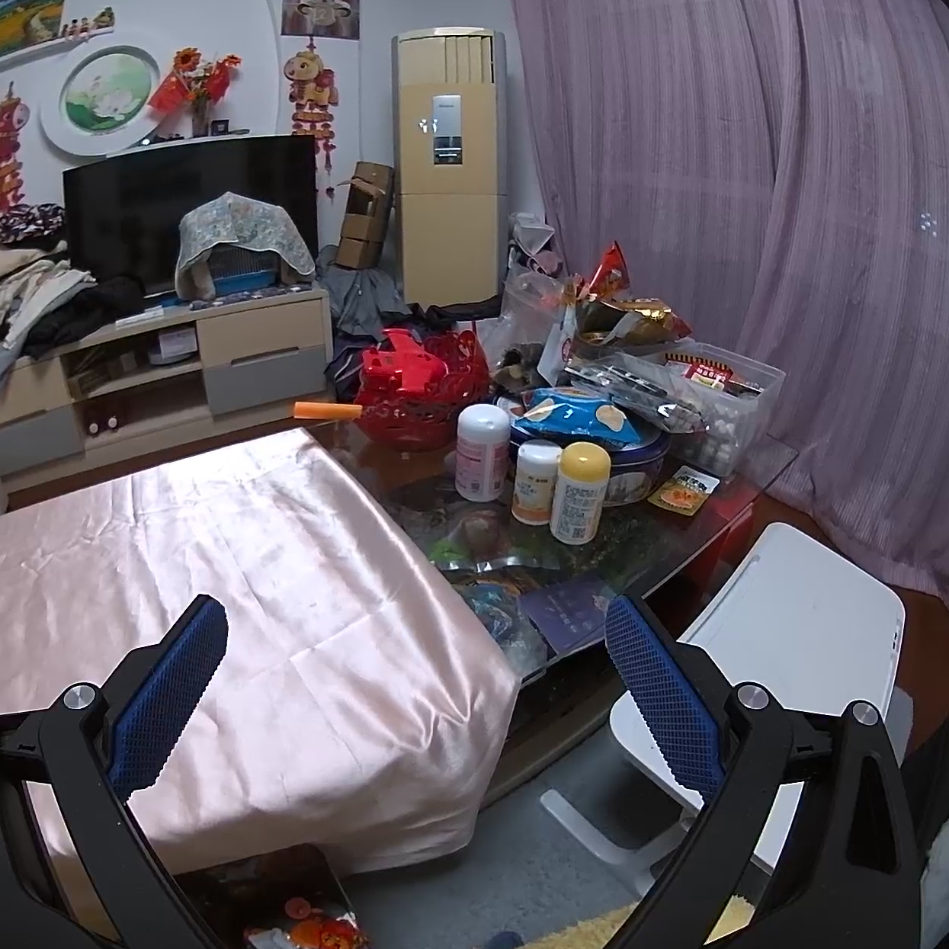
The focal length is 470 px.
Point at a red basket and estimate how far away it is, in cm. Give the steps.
Pixel: (398, 420)
Endpoints: (362, 430), (487, 366)
Span in pixels = √((487 − 362)² + (430 − 366)²) = 140 px
Real span ≈ 18.7 cm
Distance = focal length × real span ÷ span in pixels = 470 × 18.7 ÷ 140 = 62.8 cm
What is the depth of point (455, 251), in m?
1.839
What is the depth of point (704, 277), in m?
1.318
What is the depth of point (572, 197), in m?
1.696
